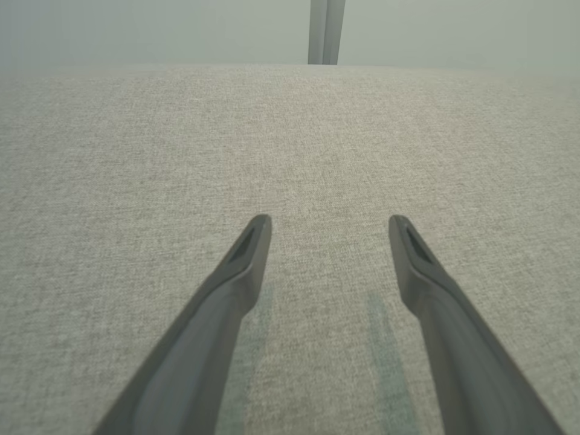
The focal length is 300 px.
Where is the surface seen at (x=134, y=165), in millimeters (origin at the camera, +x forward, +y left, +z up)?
(172, 86, 29)

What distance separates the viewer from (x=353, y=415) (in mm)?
96

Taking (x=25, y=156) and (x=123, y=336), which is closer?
(x=123, y=336)

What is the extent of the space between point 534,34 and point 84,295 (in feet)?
3.033

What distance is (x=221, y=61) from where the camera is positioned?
57.2 centimetres

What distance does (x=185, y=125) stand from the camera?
20.1cm

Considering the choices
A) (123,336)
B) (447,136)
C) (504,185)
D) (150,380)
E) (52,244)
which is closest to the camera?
(150,380)

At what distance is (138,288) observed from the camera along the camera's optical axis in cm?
12.3

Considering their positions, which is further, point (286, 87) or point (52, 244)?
point (286, 87)

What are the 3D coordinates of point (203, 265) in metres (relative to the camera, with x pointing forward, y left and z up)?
(0.129, 0.036, -0.020)

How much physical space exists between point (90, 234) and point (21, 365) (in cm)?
5.5

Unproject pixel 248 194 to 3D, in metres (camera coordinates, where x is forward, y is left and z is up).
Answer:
(0.157, 0.021, 0.012)

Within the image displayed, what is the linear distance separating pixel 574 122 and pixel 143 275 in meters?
0.348

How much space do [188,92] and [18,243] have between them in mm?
154

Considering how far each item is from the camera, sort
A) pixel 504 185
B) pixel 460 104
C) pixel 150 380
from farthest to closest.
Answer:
pixel 460 104, pixel 504 185, pixel 150 380

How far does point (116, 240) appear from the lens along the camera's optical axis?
0.450 feet

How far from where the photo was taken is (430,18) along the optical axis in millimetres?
567

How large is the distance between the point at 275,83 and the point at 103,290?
0.203 metres

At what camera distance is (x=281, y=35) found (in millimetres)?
555

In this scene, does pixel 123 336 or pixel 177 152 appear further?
pixel 177 152

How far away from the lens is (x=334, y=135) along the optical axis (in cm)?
19.7

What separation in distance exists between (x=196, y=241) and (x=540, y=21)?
34.44 inches

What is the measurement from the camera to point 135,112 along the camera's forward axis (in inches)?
8.31
